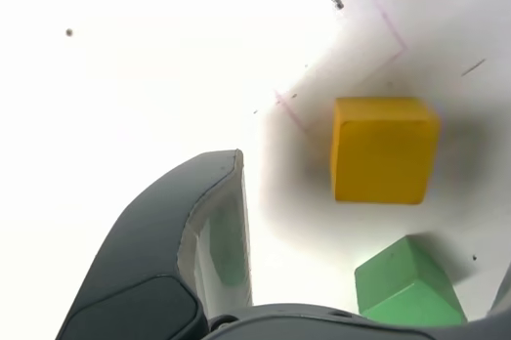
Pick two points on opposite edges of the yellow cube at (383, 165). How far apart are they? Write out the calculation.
True span ≈ 5.3 cm
Opposite edges: (381, 204), (388, 97)
Apparent span = √((388 - 381)² + (204 - 97)²) = 107 px
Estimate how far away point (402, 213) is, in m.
0.219
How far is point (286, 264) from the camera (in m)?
0.250
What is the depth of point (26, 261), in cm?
29.3
